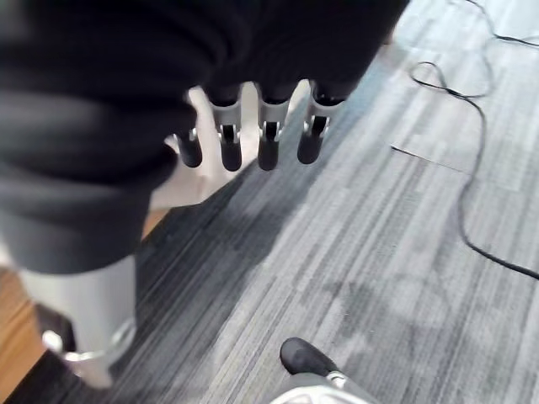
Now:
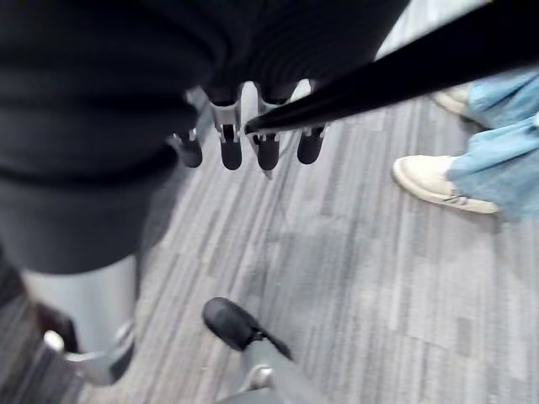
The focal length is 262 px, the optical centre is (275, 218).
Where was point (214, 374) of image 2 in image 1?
out of view
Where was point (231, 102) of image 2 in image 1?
on the gripper
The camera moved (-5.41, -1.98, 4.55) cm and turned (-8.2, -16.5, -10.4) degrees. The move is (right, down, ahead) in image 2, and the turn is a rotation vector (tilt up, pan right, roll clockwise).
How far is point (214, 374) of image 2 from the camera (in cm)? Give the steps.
In image 1: out of view, so can't triangulate
Depth by eye ~ 49.8 cm
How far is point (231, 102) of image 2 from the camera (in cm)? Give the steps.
In image 1: it moves with the camera, so can't triangulate
Depth by eye ~ 5.6 cm
